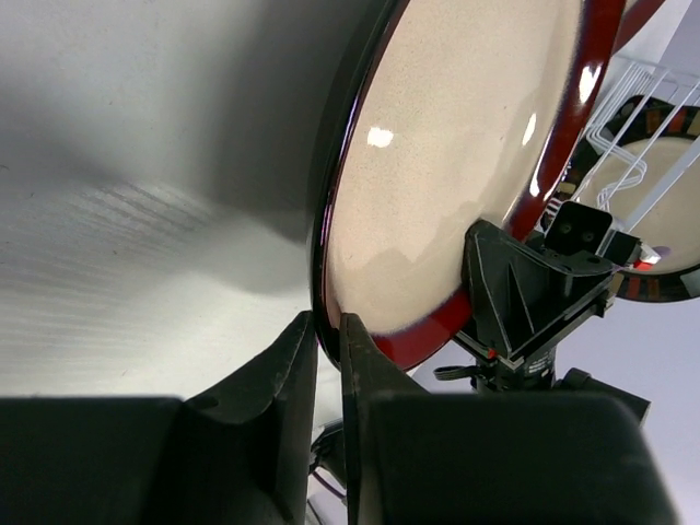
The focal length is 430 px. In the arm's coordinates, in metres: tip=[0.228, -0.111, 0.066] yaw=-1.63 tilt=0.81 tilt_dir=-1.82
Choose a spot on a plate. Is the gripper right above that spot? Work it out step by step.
Plate: pixel (441, 137)
Going straight down, the gripper lands at: (240, 237)
Offset right in the image: about 0.082 m
Offset up in the image: about 0.017 m
Image right, in the arm's axes = (cos(yaw), sin(yaw)) = (cos(-1.63), sin(-1.63)) = (-0.059, -0.998)
Image up, in the arm's axes = (-sin(yaw), cos(yaw)) = (0.998, -0.059)
Move = offset right * image right + offset up * image up = 0.082 * (-0.059, -0.998) + 0.017 * (0.998, -0.059) = (0.012, -0.083) m
Goal = tip + move = (0.228, -0.111) + (0.012, -0.083) = (0.240, -0.194) m
Distance to move = sqrt(0.012^2 + (-0.083)^2) = 0.084 m
Lined up (within 0.02 m)? 0.084 >= 0.02, so no
